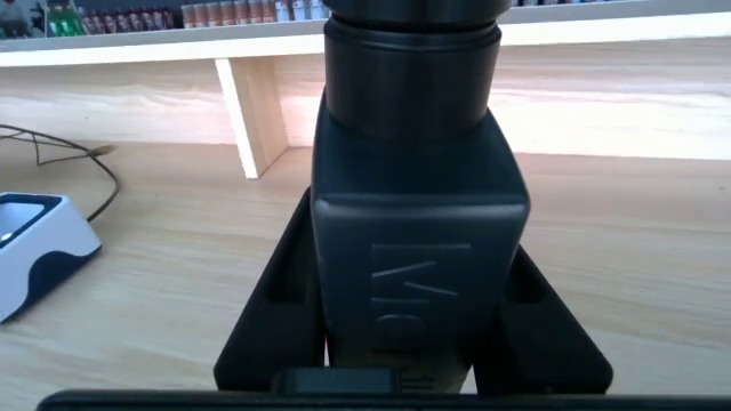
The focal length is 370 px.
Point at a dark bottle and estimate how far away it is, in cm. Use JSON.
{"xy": [423, 201], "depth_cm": 5.9}
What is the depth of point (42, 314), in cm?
32.0
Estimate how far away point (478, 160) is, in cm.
6.5
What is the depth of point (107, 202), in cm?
46.3
